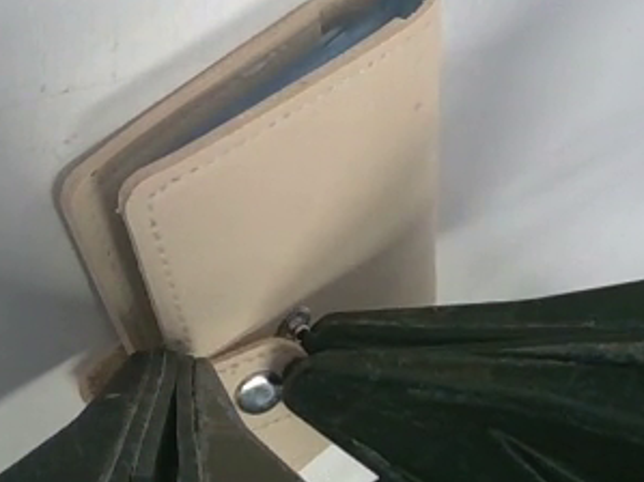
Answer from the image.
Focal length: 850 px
depth at the spot at pixel (158, 300)	139 millimetres.
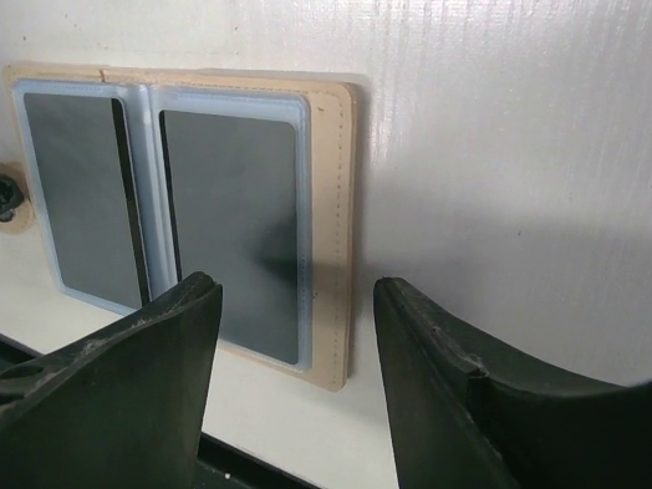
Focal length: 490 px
depth at the spot at pixel (225, 449)	228 millimetres.
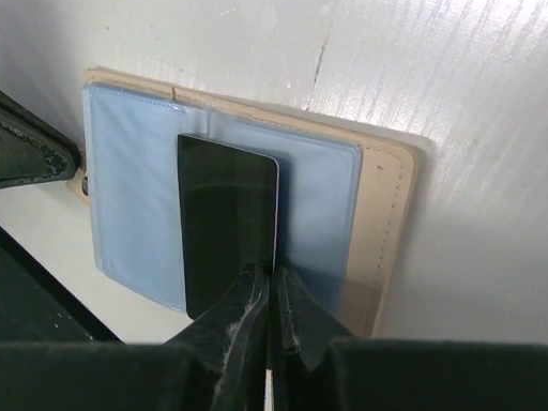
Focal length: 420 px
depth at the spot at pixel (373, 277)	134 millimetres.
